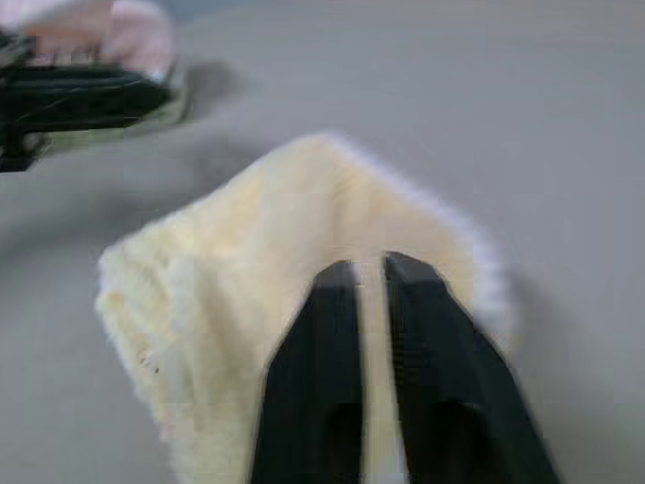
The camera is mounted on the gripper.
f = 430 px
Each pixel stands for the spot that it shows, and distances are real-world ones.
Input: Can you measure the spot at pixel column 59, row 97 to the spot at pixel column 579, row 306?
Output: About 0.241m
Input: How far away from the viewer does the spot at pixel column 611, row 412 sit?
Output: About 0.134m
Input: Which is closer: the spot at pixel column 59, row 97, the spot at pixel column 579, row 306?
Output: The spot at pixel column 579, row 306
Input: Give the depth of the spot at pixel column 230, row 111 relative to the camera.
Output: About 0.383m
